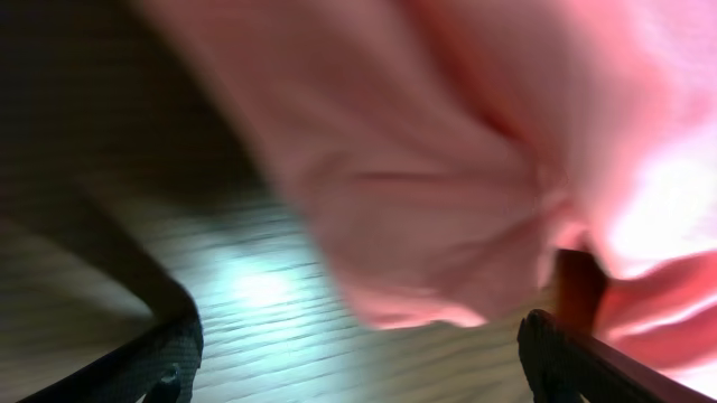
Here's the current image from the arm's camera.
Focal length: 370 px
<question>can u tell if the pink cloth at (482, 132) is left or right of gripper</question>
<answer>For the pink cloth at (482, 132), it's right.</answer>
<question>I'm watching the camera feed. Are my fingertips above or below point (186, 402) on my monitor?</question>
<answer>In the photo, the fingertips are above point (186, 402).</answer>
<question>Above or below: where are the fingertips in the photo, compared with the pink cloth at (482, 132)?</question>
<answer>The fingertips appear below the pink cloth at (482, 132) in the photo.</answer>
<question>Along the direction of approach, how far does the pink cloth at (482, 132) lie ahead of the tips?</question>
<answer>Roughly 2.7 cm ahead of the tips.</answer>
